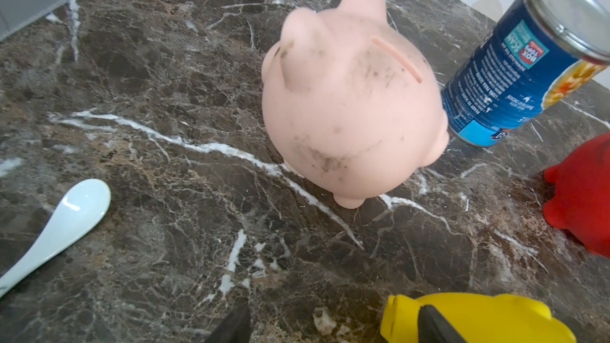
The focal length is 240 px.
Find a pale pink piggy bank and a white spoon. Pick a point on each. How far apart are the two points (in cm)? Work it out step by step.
Pale pink piggy bank: at (347, 101), depth ~ 11.6 cm
White spoon: at (58, 226), depth ~ 13.8 cm
Offset in the image plane ~ 17.6 cm
Depth offset = 13.8 - 11.6 = 2.2 cm
Straight-line distance = sqrt(offset in the image plane**2 + depth offset**2) = sqrt(17.6**2 + 2.2**2) = 17.7 cm
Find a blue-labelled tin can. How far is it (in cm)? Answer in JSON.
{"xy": [529, 64], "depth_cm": 18.5}
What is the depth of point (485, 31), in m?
0.36
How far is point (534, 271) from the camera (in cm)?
21.8
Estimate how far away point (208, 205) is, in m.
0.17
